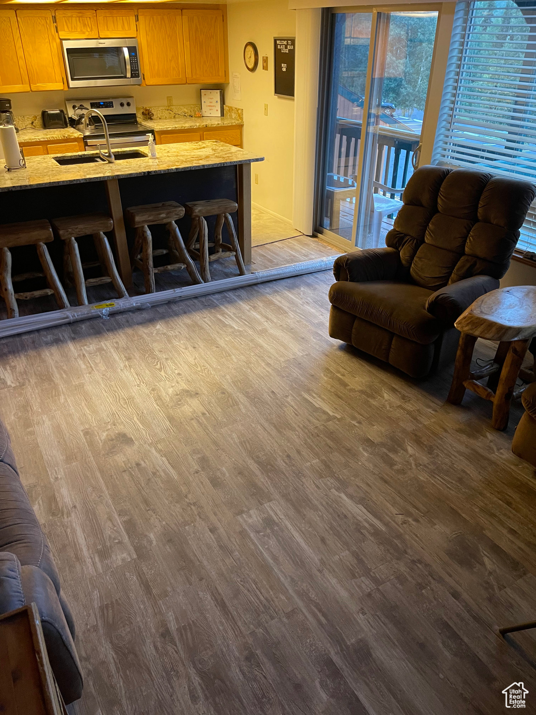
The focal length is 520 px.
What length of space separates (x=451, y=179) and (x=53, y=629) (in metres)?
3.20

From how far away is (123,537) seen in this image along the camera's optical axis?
2.18m

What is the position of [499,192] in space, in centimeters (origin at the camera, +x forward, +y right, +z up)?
(308, 136, 96)

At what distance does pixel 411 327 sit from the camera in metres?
2.98

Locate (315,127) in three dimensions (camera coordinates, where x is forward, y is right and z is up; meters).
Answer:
(5.02, 0.46, 2.20)

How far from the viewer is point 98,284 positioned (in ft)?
13.7

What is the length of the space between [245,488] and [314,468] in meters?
0.35

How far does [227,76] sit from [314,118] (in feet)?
6.96

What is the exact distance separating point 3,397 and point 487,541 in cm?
264

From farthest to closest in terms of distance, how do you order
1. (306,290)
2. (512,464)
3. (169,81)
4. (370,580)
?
(169,81) > (306,290) > (512,464) > (370,580)

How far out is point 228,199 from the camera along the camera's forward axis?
14.9 ft

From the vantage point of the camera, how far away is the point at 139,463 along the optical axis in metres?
2.57

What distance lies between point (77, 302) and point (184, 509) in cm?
239

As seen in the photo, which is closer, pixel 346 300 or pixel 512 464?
pixel 512 464

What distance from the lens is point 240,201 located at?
4598 millimetres

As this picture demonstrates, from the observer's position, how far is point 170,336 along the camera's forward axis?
145 inches

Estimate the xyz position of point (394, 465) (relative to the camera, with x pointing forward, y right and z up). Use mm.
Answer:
(2555, 617, -524)

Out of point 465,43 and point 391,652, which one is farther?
point 465,43

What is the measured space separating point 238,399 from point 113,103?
4670 mm

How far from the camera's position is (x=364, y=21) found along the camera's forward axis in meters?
4.32

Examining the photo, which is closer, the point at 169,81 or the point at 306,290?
the point at 306,290

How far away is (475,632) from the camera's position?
1.82 meters

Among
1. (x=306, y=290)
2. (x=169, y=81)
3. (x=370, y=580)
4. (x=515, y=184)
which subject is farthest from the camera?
(x=169, y=81)
